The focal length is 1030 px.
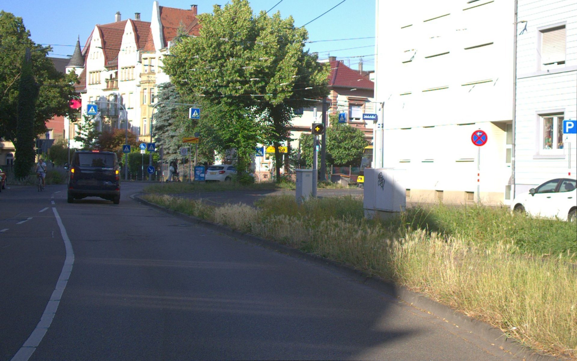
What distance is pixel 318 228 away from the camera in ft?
57.3

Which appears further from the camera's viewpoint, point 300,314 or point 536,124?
point 536,124

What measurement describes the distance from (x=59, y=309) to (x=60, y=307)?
246 mm

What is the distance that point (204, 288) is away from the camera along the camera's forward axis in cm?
1283

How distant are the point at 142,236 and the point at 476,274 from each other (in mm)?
11710

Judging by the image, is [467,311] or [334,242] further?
[334,242]

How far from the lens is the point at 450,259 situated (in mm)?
12431

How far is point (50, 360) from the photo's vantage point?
810cm

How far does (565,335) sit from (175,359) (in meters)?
3.02

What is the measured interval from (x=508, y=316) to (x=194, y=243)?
11938mm

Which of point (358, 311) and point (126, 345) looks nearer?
point (126, 345)

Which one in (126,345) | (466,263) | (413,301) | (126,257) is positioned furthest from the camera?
(126,257)

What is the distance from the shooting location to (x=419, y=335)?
912 cm

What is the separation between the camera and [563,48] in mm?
35239

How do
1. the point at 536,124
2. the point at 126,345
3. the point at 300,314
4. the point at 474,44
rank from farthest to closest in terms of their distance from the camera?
the point at 474,44
the point at 536,124
the point at 300,314
the point at 126,345

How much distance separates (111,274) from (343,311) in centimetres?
476

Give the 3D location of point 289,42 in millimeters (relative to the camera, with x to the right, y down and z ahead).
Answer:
(166, -8813, 68069)

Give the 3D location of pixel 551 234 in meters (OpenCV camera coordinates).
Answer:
(4.73, 1.02, 18.41)

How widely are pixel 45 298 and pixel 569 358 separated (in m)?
6.51

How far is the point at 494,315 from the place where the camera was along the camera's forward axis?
9.11 meters

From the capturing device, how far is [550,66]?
35987 millimetres

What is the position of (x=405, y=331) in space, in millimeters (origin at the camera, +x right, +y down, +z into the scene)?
(1069, 1386, 9280)

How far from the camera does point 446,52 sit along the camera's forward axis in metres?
43.4
